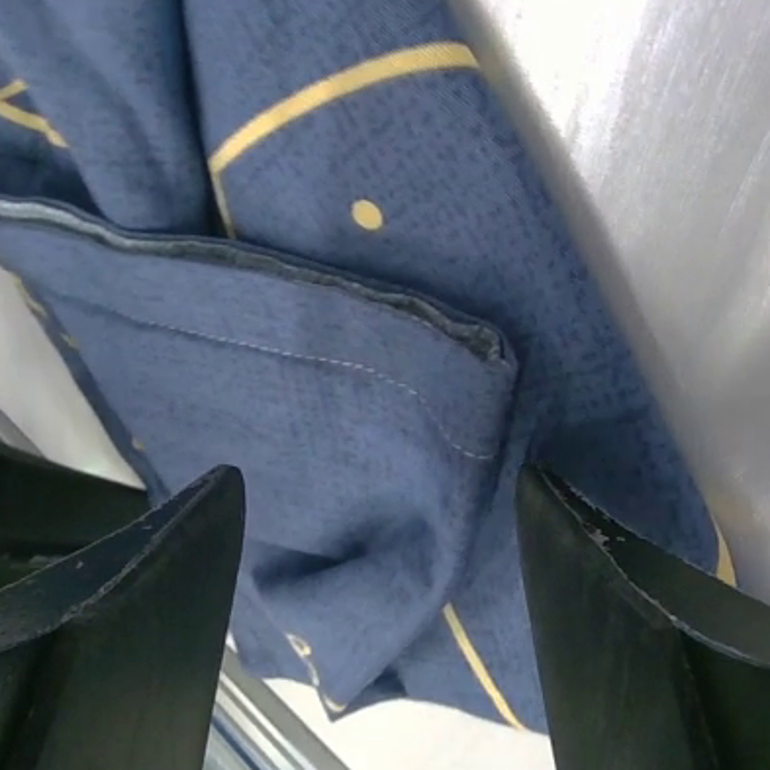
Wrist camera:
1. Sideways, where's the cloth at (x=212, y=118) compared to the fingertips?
34 millimetres left
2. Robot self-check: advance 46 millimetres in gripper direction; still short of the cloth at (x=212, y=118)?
Yes
